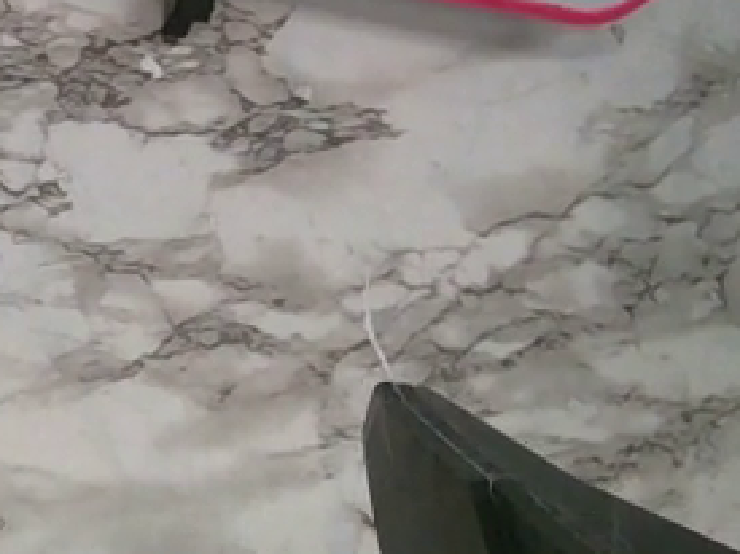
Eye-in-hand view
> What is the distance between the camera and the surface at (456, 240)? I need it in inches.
16.8
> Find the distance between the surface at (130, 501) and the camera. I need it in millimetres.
362
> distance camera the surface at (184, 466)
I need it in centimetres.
37.1
